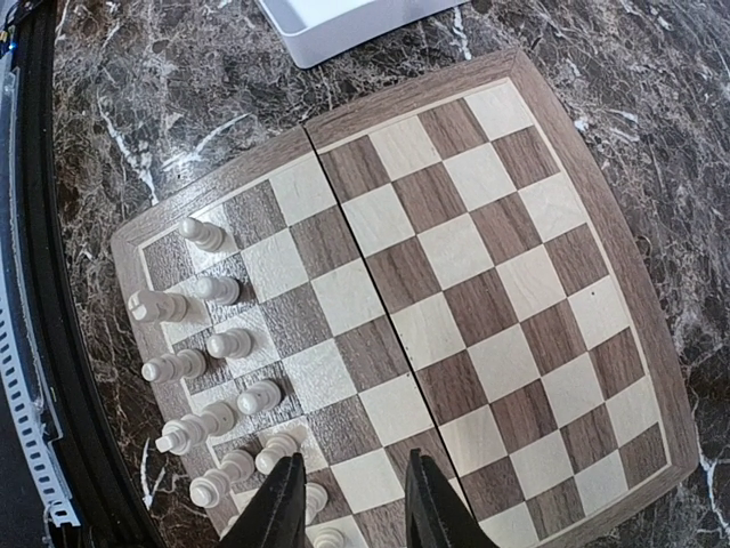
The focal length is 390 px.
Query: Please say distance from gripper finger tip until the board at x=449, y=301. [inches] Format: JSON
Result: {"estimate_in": 4.4}
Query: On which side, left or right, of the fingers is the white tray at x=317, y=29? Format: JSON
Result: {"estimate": "left"}
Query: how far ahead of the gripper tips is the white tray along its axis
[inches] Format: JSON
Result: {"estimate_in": 7.5}
